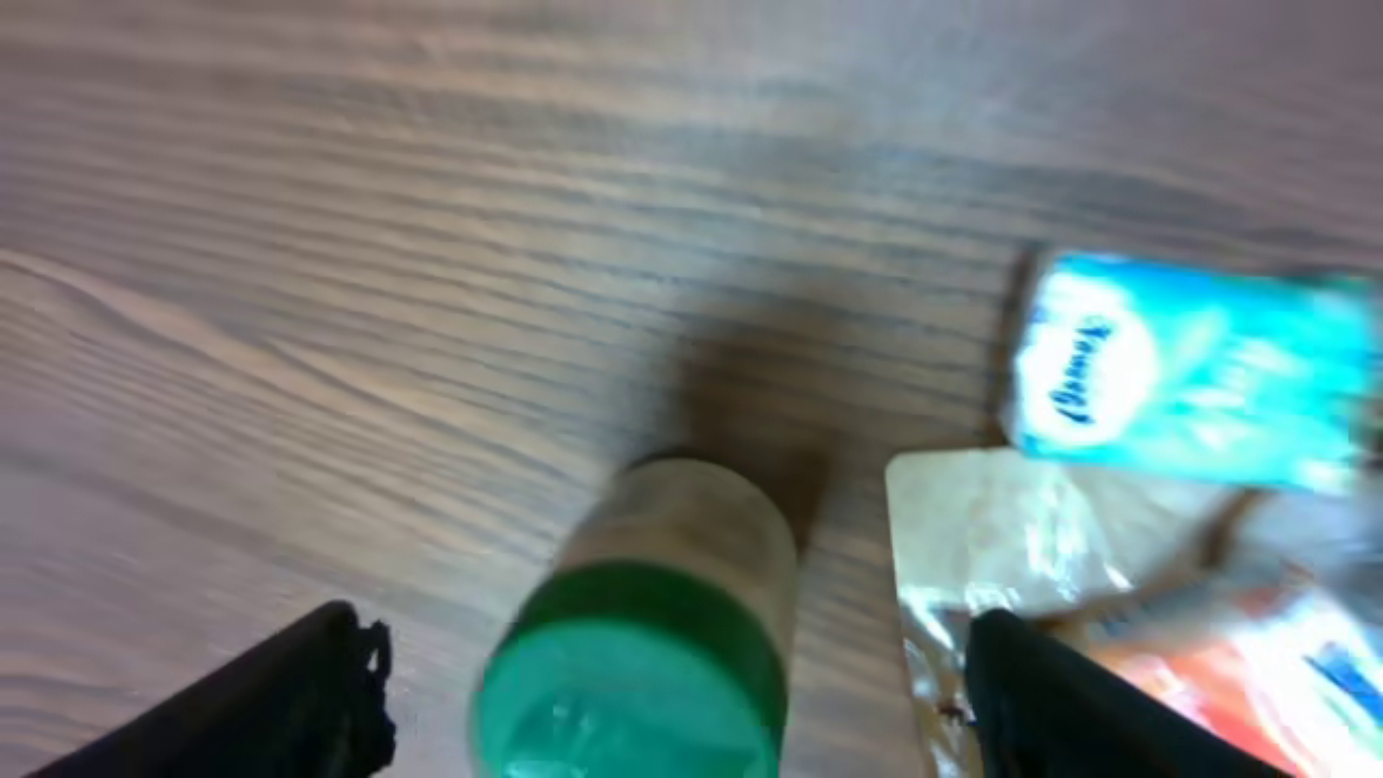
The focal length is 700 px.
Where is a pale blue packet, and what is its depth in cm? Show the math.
Location: (1193, 370)
Endpoints: (1183, 473), (1202, 271)
Size in pixels = √((1202 − 1183)² + (473 − 271)²) = 203 px
Physical size ≈ 4.8 cm
Depth = focal length × physical size / size in pixels = 700 × 4.8 / 203 = 16.6 cm
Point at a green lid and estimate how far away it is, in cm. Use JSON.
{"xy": [632, 683], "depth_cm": 11.8}
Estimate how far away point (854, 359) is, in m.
0.200
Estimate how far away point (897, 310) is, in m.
0.195
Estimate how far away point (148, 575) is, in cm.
26.3
